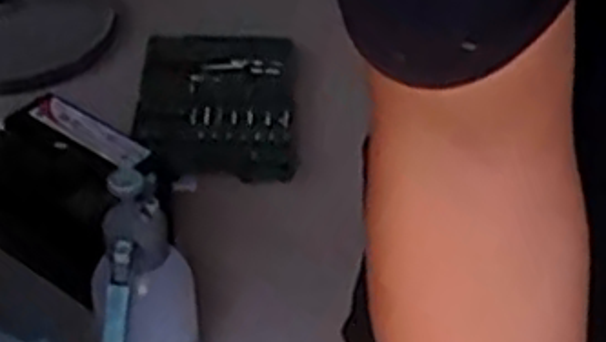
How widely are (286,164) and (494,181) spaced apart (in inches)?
47.70

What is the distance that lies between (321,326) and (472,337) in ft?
3.041

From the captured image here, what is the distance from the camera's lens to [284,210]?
1.551 metres

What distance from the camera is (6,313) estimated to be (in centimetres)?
125.9

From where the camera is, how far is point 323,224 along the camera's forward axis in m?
1.493

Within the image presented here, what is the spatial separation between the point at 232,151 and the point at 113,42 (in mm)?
353

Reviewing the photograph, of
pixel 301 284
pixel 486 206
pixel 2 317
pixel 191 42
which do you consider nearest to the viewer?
pixel 486 206

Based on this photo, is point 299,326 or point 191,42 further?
point 191,42

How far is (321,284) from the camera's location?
4.640 feet

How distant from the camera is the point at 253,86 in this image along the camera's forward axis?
1767 millimetres

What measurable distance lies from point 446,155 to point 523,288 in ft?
0.234

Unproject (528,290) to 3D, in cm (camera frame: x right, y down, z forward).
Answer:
(9.8, 5.2, 45.2)

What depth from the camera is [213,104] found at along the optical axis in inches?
68.16

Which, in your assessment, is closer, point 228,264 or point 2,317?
point 2,317

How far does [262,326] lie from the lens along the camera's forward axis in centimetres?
137.3

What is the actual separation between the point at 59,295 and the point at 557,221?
98.1cm

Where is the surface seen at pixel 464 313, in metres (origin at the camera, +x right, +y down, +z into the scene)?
(0.069, 0.061, 0.443)

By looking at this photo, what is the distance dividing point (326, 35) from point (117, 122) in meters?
0.385

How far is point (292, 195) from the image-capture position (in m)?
1.588

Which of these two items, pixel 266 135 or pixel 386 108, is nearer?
pixel 386 108

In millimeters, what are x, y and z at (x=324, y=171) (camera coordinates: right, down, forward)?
(33, 2, 1595)

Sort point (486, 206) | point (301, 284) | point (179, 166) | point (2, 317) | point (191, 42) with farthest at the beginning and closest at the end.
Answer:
point (191, 42) → point (179, 166) → point (301, 284) → point (2, 317) → point (486, 206)

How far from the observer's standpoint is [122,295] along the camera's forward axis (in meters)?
1.119
